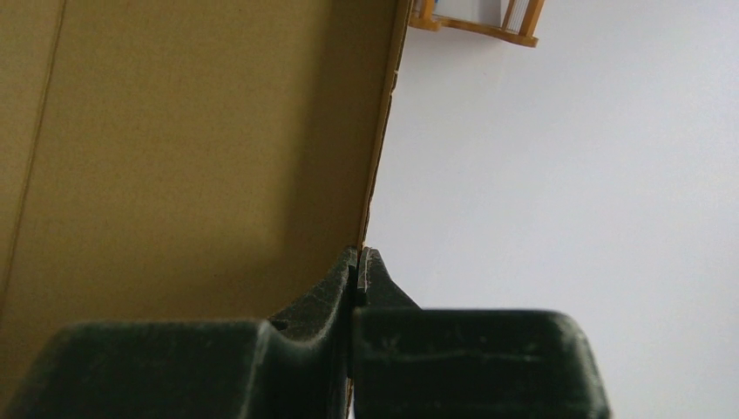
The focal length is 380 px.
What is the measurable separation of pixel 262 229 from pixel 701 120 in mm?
719

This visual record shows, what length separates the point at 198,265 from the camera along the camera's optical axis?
17.1 cm

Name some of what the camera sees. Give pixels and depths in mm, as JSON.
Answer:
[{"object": "box", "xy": [193, 149], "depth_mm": 168}]

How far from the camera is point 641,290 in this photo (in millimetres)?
684

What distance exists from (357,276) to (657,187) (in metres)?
0.701

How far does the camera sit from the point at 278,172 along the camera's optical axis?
0.171 metres

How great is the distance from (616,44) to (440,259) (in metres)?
0.430

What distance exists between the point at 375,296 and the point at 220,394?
0.205 ft

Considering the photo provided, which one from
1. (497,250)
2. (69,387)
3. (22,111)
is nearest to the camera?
(69,387)

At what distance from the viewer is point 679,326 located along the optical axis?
2.323ft

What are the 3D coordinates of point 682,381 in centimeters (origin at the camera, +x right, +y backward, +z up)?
(61.3, -74.8, -34.8)

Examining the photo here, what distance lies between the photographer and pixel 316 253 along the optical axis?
16.8 cm

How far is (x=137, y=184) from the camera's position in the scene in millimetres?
166

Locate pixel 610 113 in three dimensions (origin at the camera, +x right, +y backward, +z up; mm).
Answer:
(367, -588, 148)

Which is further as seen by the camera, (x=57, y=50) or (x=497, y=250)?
(x=497, y=250)

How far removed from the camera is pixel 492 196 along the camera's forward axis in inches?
24.95

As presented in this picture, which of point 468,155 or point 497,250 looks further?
point 497,250

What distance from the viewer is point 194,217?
0.557 feet
